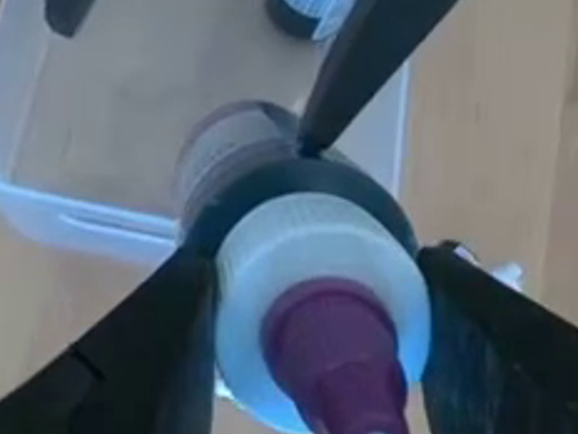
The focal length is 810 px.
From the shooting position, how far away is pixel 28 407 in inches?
2.55

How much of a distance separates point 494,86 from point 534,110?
0.068 feet

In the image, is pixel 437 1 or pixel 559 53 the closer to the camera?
pixel 437 1

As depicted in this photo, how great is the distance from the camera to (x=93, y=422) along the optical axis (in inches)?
2.47

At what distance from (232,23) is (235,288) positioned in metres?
0.271

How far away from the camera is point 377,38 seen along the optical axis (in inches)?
4.30

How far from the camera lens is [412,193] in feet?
1.110

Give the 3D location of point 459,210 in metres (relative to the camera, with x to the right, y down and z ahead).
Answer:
(0.071, -0.003, 0.341)

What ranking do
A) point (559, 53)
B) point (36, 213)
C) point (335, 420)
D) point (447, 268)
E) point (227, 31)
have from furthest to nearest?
1. point (559, 53)
2. point (227, 31)
3. point (36, 213)
4. point (447, 268)
5. point (335, 420)

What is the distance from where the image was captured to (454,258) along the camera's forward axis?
10.4cm

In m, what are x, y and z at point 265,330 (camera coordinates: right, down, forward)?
(-0.003, 0.012, 0.088)

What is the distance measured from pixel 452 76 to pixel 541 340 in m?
0.294

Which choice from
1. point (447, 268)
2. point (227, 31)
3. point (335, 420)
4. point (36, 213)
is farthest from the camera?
point (227, 31)

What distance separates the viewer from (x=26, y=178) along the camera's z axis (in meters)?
0.306

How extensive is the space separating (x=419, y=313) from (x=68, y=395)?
0.147 ft

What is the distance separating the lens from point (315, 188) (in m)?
0.106

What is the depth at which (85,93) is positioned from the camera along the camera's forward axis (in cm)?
32.1

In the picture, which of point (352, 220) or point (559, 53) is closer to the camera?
point (352, 220)

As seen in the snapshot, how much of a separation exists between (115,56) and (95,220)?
114mm

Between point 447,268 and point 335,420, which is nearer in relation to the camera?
point 335,420

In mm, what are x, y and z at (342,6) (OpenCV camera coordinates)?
(21, -86, 322)

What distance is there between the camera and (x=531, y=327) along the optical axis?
3.31 inches

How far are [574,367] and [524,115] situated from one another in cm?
30.3
